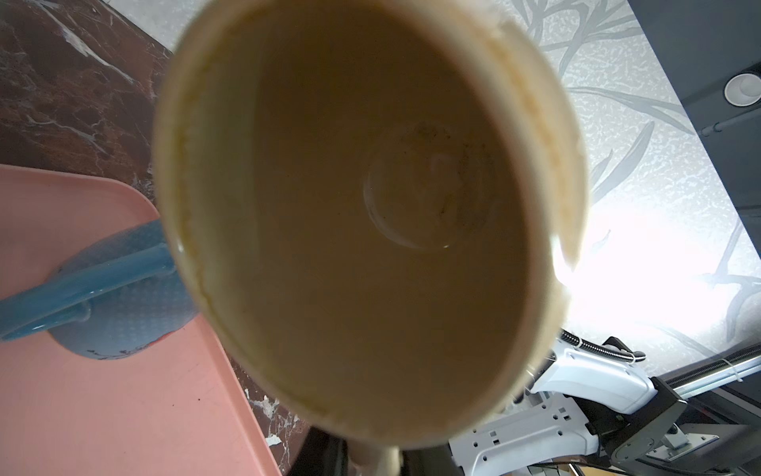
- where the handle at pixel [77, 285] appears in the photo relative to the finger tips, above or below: Above
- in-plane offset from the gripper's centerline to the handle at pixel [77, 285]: Left by 6.0 in, up by 0.2 in
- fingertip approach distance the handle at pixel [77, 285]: 2.1 in
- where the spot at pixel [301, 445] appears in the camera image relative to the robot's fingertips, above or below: Below
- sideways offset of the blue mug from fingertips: Left by 6.3 in
